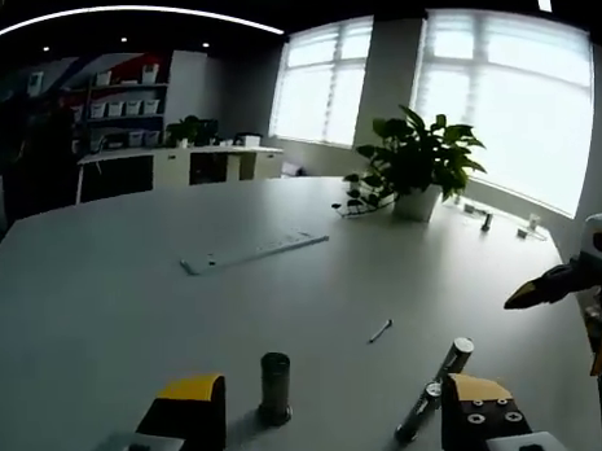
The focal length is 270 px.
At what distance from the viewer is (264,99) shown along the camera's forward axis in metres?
4.233

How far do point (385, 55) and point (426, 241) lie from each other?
2754mm

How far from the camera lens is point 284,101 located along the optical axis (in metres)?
3.954

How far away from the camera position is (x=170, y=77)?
13.590ft

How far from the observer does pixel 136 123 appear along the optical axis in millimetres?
4006

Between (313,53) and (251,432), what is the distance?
4196 mm

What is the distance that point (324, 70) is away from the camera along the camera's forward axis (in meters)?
3.314

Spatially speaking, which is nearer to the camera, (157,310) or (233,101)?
(157,310)

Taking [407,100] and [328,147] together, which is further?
[328,147]

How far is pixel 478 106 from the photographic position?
1.950 m

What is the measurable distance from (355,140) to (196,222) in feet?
8.825

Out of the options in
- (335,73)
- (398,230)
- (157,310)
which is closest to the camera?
(157,310)

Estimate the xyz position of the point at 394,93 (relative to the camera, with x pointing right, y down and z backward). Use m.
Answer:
(0.918, -1.392, -2.506)

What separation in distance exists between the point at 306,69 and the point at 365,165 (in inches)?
73.87

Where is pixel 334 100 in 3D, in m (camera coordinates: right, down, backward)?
(0.392, -1.608, -3.243)

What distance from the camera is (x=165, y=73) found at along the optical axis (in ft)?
13.497

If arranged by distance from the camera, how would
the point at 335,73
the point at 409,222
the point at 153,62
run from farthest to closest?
the point at 153,62 > the point at 335,73 > the point at 409,222

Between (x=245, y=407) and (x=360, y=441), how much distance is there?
0.095 metres

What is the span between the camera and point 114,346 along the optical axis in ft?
0.703

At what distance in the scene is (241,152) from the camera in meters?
3.404

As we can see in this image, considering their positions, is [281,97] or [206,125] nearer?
[206,125]

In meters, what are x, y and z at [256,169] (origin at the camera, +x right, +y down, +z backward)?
(-0.532, -0.682, -3.240)

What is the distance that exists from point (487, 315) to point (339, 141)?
3.166m
